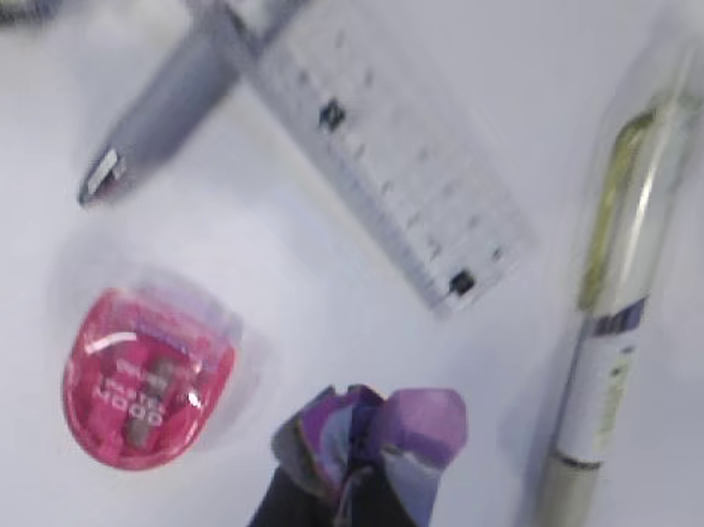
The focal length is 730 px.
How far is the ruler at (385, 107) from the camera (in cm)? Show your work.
Actual size ≈ 3.1 cm
Edges: (316, 164), (423, 77)
Apparent size = √((423 − 316)² + (164 − 77)²) = 138 px
Distance = focal length × actual size ÷ apparent size = 730 × 3.1 ÷ 138 = 16.4 cm
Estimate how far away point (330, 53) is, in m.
0.164
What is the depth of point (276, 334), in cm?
19.0
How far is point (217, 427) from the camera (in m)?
0.199
